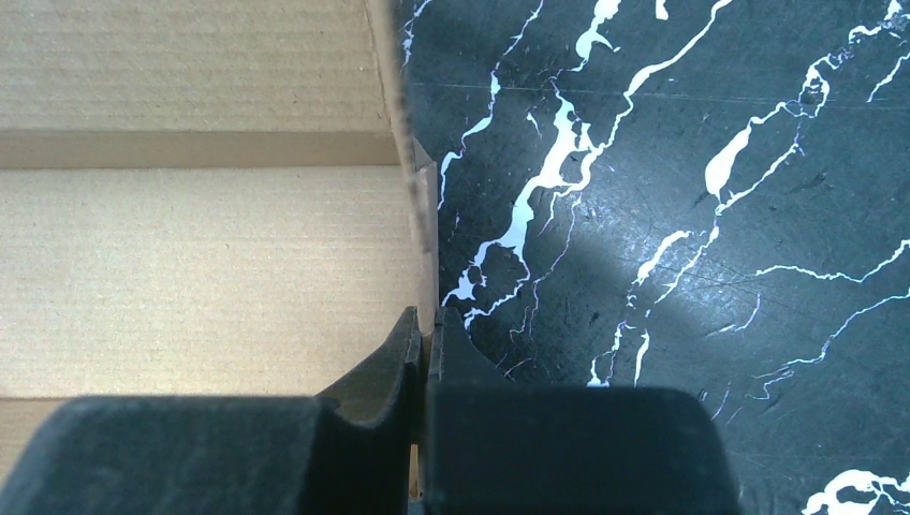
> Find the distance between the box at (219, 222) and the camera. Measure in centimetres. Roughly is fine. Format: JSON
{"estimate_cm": 17}
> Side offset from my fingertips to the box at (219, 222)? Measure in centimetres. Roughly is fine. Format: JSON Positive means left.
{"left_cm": 8}
